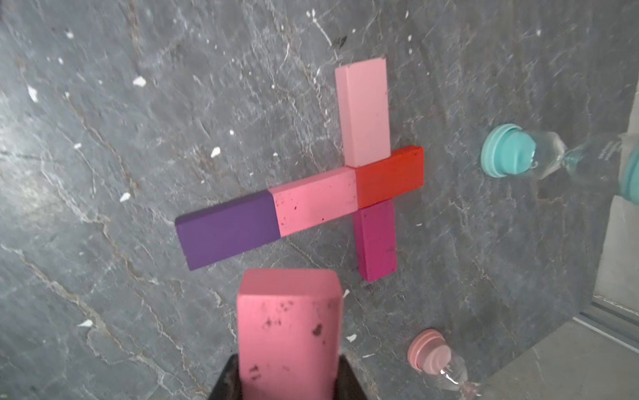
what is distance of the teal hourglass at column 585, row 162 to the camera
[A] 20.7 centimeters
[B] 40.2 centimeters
A
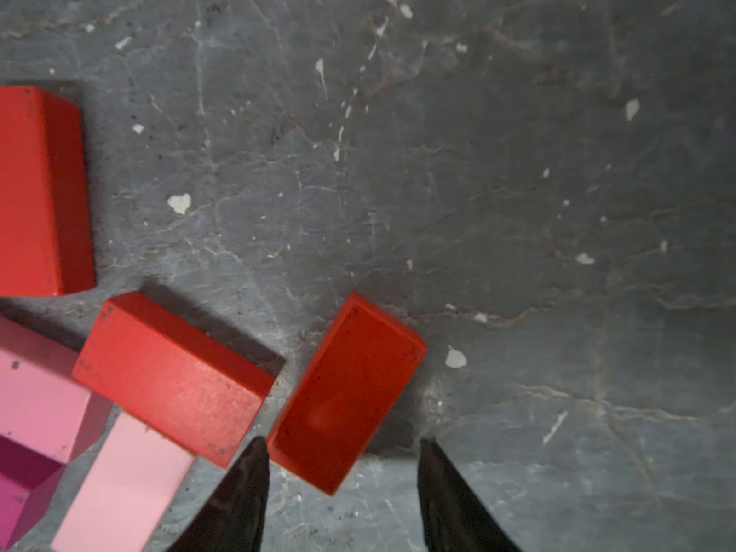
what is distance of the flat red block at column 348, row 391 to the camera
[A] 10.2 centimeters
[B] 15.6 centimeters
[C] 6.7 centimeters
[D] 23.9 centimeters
A
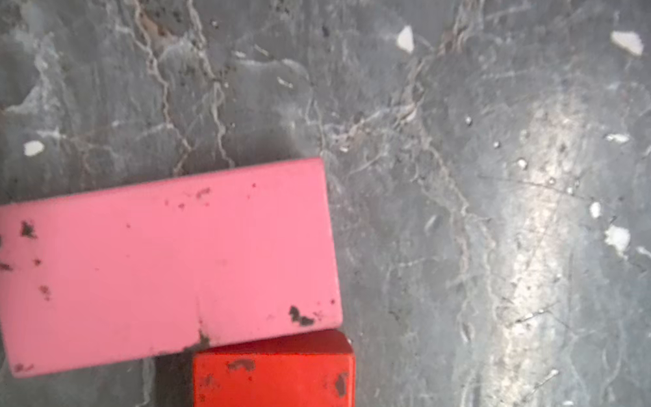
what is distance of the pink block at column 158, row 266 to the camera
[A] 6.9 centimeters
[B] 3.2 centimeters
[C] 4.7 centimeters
A
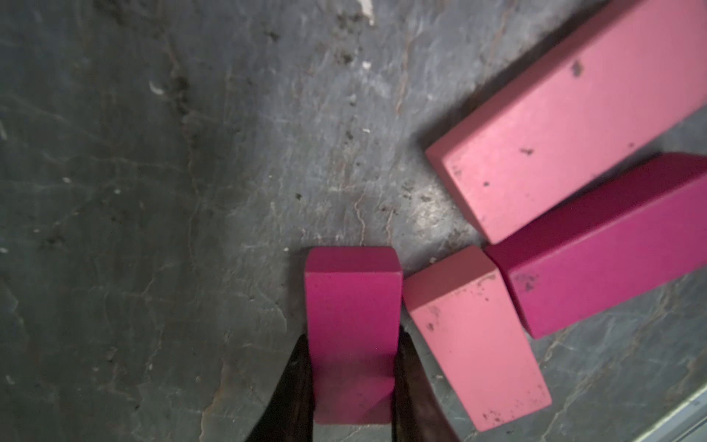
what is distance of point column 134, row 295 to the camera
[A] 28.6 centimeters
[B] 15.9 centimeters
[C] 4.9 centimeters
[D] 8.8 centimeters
D
